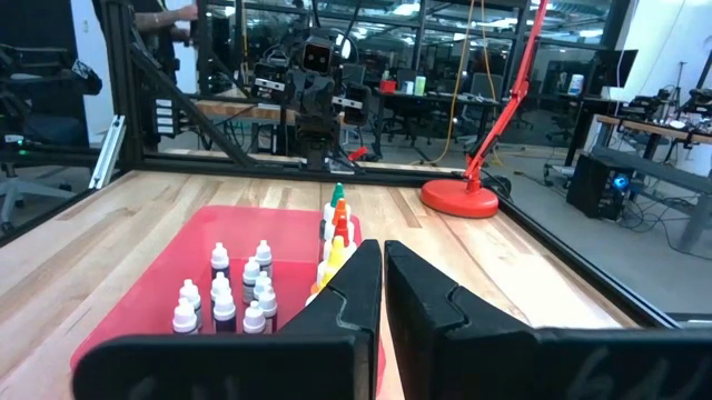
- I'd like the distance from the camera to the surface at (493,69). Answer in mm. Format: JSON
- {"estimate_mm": 3760}
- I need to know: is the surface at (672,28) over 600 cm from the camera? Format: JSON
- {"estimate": false}
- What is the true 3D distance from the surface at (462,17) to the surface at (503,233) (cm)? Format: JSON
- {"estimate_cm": 373.9}
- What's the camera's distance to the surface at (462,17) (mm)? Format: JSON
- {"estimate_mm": 3686}
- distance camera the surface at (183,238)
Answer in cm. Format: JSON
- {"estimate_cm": 36.8}
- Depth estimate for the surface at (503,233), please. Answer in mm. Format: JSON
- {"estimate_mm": 606}
